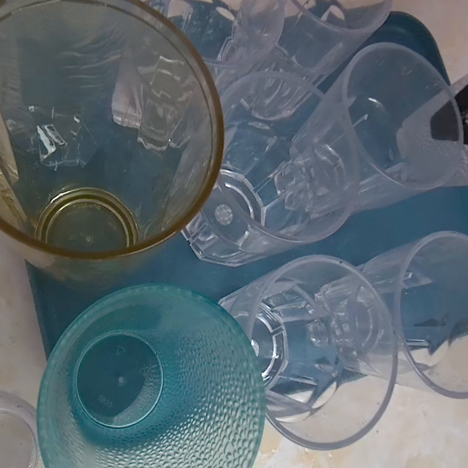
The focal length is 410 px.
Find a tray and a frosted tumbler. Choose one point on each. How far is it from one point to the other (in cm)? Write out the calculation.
Tray: pixel (446, 209), depth ≈ 35.4 cm
Frosted tumbler: pixel (151, 386), depth ≈ 24.6 cm
Gap across the image ≈ 27.4 cm
Depth gap = 35.4 − 24.6 = 10.8 cm
Total distance = √(gap across the image² + depth gap²) = √(27.4² + 10.8²) = 29.5 cm
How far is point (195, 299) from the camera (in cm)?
14.5
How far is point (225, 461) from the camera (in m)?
0.15
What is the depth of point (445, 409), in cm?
32.2
